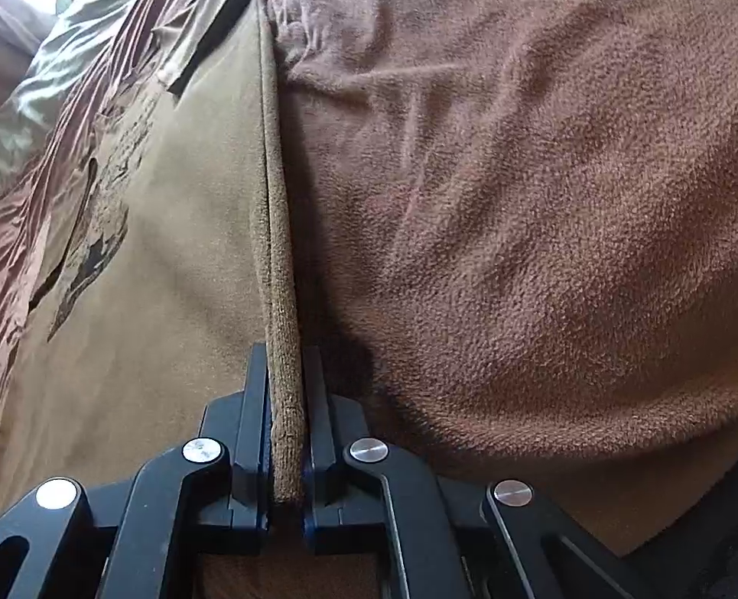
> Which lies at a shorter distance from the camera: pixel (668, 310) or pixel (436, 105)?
pixel (668, 310)
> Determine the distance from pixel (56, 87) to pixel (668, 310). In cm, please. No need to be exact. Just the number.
127
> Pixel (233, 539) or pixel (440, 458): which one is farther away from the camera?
pixel (440, 458)
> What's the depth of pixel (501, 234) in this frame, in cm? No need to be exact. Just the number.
12
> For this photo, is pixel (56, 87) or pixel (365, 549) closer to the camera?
pixel (365, 549)
